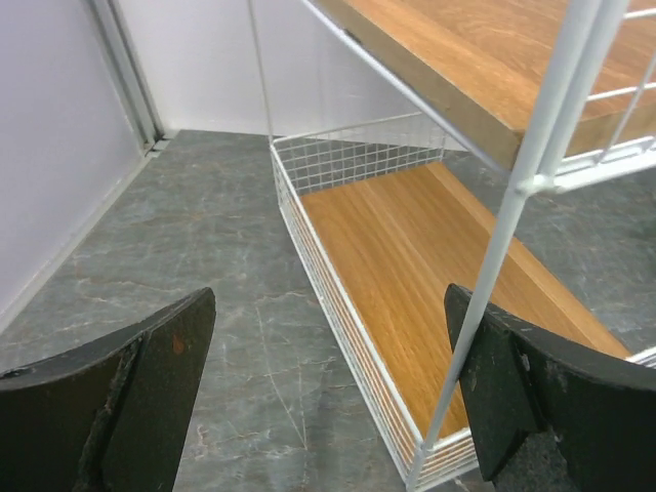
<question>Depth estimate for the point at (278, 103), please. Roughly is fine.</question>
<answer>534 millimeters.</answer>
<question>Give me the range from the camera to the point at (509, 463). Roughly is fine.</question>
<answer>96 millimeters.</answer>
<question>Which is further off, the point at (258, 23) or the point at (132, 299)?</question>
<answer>The point at (258, 23).</answer>
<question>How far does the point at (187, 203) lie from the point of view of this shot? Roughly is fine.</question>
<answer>450 millimeters.</answer>
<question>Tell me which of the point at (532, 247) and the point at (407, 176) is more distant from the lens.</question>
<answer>The point at (407, 176).</answer>
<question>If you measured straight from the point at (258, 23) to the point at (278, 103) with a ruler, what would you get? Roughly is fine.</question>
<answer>98 millimeters.</answer>
